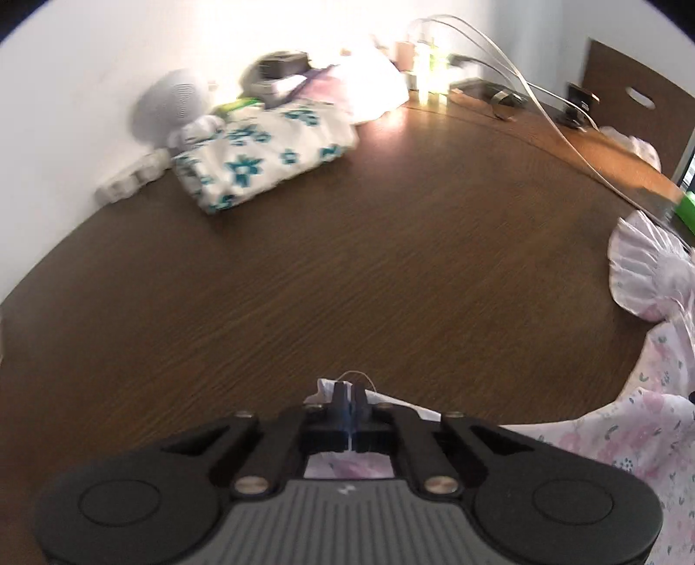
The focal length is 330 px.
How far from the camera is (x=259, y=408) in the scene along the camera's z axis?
17.4cm

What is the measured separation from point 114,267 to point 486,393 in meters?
0.346

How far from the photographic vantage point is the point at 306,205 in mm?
273

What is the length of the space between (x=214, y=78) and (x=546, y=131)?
0.493 m

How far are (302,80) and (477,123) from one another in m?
0.250

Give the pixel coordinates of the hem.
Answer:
(391, 398)

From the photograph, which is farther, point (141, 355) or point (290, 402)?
point (141, 355)

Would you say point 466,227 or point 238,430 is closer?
point 238,430

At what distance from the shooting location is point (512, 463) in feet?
0.200

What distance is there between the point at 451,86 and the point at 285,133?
1.252 ft

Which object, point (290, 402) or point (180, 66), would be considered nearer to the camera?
point (290, 402)

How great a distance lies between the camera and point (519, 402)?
0.160 m

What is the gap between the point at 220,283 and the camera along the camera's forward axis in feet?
0.758

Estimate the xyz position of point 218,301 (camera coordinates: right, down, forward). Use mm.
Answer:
(-93, -10, 221)

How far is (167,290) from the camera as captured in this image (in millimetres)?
234

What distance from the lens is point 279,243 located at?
0.249m

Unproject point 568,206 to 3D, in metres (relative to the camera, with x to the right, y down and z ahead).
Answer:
(0.220, -0.109, 0.252)

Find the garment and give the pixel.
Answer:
(642, 417)

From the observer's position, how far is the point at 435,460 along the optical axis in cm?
6.7
